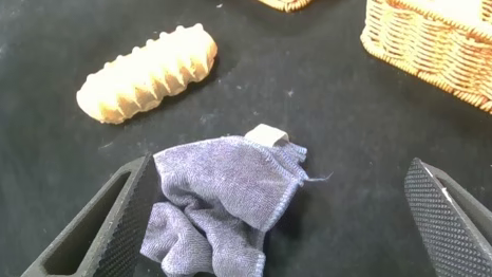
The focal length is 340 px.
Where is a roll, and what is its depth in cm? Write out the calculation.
Pixel: (148, 73)
Endpoints: (83, 111), (213, 38)
Apparent span = √((213 - 83)² + (111 - 38)²) = 149 px
Physical span ≈ 14.5 cm
Depth = focal length × physical span / apparent span = 340 × 14.5 / 149 = 33.1 cm
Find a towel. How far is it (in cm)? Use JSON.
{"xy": [221, 220], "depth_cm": 24.4}
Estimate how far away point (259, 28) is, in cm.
35.6
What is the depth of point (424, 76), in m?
0.278
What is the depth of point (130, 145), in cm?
33.5
